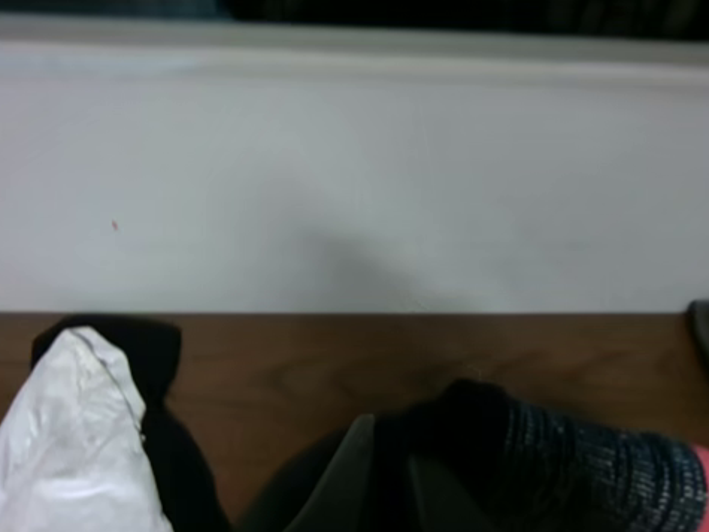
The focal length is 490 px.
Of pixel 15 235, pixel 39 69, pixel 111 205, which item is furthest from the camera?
pixel 15 235

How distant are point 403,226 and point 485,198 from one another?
100mm

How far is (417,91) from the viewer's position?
1.465 feet

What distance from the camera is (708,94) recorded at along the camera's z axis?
1.440 ft

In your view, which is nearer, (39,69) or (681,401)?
(39,69)

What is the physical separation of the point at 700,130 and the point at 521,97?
7.76 inches

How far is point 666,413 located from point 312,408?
0.454 meters

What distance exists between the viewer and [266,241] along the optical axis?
59.2 centimetres

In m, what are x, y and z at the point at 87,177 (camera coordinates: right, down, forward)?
(-0.278, -0.093, 0.525)

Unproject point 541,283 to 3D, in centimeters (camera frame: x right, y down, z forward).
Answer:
(25.5, 2.3, 64.5)

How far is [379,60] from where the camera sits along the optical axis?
428 mm

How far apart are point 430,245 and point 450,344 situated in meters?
0.156

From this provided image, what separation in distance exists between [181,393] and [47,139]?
1.048ft

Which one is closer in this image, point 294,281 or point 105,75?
point 105,75

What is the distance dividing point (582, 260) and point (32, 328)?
2.429 feet

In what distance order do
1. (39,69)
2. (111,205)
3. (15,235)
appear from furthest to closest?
(15,235)
(111,205)
(39,69)

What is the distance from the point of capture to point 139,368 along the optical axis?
627 mm

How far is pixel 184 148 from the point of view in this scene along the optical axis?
1.632ft

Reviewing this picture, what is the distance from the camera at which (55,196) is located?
54.7 cm

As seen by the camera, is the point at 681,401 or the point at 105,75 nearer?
the point at 105,75

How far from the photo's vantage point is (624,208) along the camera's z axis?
54.4cm

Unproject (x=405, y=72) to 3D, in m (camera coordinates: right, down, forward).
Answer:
(0.046, -0.174, 0.433)

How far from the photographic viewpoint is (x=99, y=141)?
49.4 centimetres
